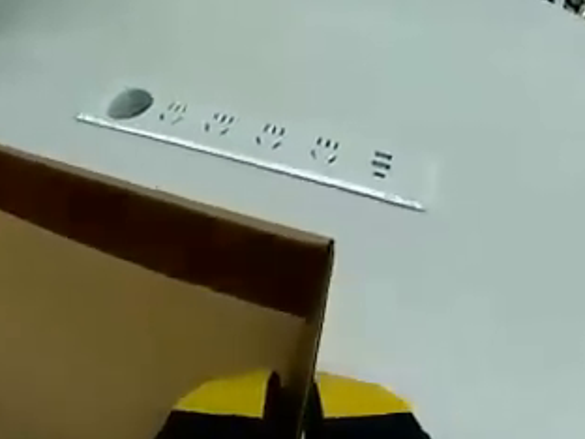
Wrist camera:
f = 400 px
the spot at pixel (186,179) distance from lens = 26.6 cm
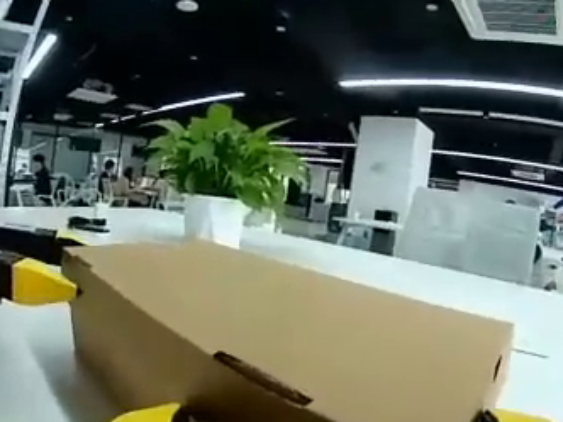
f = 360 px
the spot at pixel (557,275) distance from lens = 202.6 cm
